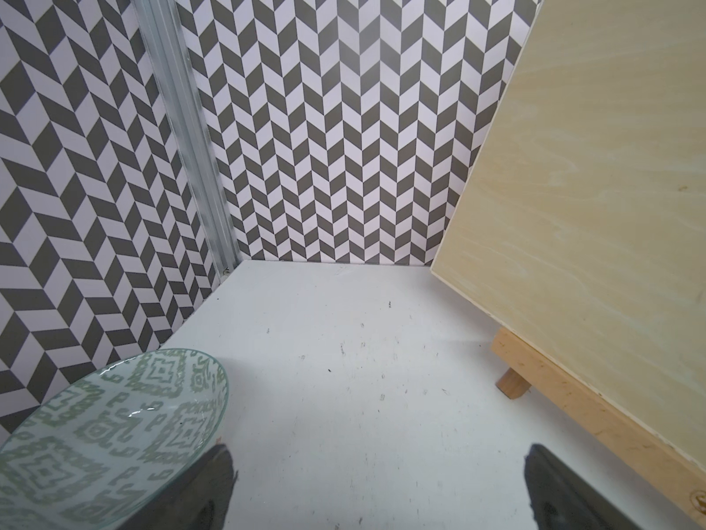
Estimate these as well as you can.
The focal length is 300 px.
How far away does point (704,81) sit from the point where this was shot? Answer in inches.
Maybe 6.7 inches.
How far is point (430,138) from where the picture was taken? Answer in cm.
Its depth is about 41.1 centimetres.
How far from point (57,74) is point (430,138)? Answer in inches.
15.5 inches
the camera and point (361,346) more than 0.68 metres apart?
nope
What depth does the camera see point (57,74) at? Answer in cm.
The depth is 26.4 centimetres.
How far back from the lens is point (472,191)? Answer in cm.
30.2 centimetres, roughly.
